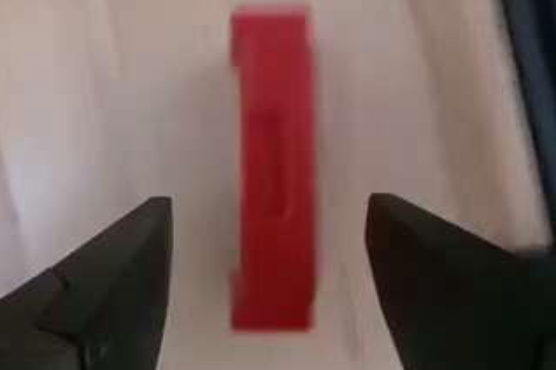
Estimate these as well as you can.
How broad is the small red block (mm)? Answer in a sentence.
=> Edge to edge, the small red block spans 15 millimetres.
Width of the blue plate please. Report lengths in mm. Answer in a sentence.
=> I don't see a blue plate.
